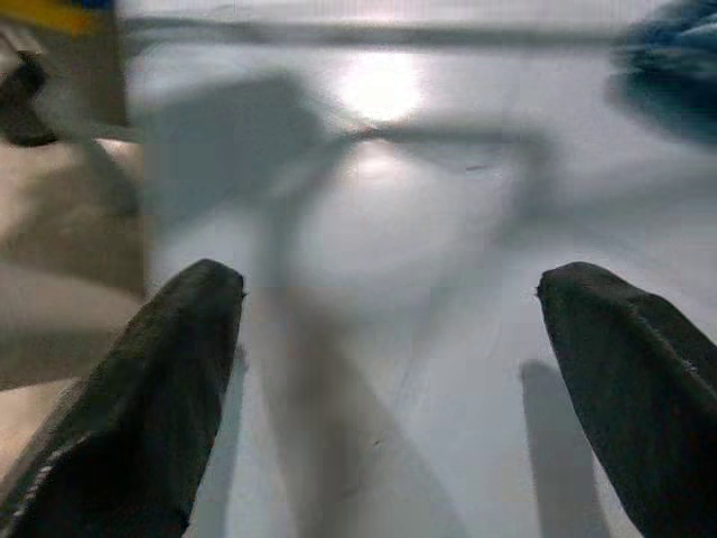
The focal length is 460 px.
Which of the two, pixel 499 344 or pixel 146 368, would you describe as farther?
pixel 499 344

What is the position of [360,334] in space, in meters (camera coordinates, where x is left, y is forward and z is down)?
(-0.001, 0.125, 0.019)

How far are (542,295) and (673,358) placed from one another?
0.040 meters

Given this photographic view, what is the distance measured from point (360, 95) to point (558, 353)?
0.124 metres

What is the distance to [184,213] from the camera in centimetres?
14.7

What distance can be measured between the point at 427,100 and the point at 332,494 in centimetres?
14.0

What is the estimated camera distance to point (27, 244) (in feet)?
2.845

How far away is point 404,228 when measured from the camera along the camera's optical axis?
0.144 meters

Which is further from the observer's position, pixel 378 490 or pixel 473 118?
pixel 473 118

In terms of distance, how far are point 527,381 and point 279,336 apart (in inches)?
2.61

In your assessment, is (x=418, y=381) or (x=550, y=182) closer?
(x=418, y=381)

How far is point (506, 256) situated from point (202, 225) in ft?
0.312

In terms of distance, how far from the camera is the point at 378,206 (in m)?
0.149

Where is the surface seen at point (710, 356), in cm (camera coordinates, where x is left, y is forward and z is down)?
(-5.0, 6.4, 1.3)

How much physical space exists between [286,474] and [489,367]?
0.058 m

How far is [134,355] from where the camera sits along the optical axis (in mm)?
65

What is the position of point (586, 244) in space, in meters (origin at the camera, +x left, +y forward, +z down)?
(-0.070, 0.139, -0.006)

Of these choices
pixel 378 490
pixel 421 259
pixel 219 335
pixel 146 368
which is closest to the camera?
pixel 146 368

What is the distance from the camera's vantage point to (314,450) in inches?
4.30

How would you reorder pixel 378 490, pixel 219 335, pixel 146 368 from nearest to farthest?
pixel 146 368 → pixel 219 335 → pixel 378 490

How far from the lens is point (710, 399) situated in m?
0.058

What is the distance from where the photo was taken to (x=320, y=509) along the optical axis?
0.334 feet

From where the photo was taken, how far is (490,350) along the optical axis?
12.2cm
